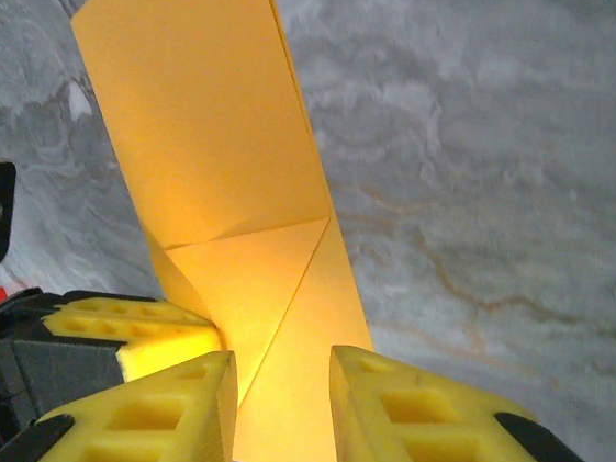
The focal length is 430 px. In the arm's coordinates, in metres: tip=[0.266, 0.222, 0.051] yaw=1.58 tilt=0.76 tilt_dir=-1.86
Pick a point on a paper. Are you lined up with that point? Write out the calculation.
Paper: pixel (181, 41)
Going straight down, the gripper lands at: (371, 310)
Offset right in the picture ~ -0.073 m
Offset up in the picture ~ 0.078 m
Picture right, in the arm's axes = (cos(yaw), sin(yaw)) = (cos(1.58), sin(1.58)) = (-0.009, 1.000)
Picture up, in the arm's axes = (-sin(yaw), cos(yaw)) = (-1.000, -0.009)
Move = offset right * picture right + offset up * picture up = -0.073 * (-0.009, 1.000) + 0.078 * (-1.000, -0.009) = (-0.077, -0.074) m
Target = tip + move = (0.266, 0.222) + (-0.077, -0.074) = (0.189, 0.148) m
Distance to move = sqrt((-0.077)**2 + (-0.074)**2) = 0.107 m
Lined up (within 0.02 m)? 0.107 >= 0.02, so no
